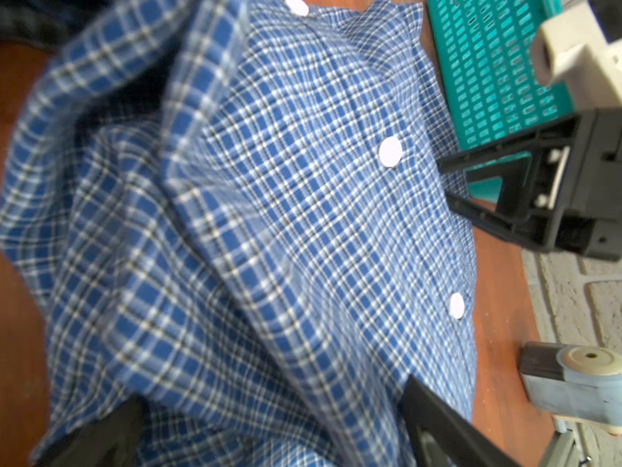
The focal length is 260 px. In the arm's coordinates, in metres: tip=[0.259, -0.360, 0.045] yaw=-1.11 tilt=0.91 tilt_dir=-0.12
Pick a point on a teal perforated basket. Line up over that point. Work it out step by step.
Teal perforated basket: at (492, 72)
Where the gripper would land: (225, 373)
Error right in the picture ≈ 0.263 m
Error up in the picture ≈ 0.257 m
Picture right, in the arm's axes = (cos(yaw), sin(yaw)) = (cos(-1.11), sin(-1.11)) = (0.445, -0.896)
Picture up, in the arm's axes = (-sin(yaw), cos(yaw)) = (0.896, 0.445)
Move = error right × picture right + error up × picture up = 0.263 × (0.445, -0.896) + 0.257 × (0.896, 0.445) = (0.347, -0.121) m
Goal = tip + move = (0.259, -0.360) + (0.347, -0.121) = (0.606, -0.481) m
Length of the move = √(0.347² + (-0.121)²) = 0.367 m
Lined up to begin with (within 0.02 m)? 0.367 ≥ 0.02, so no
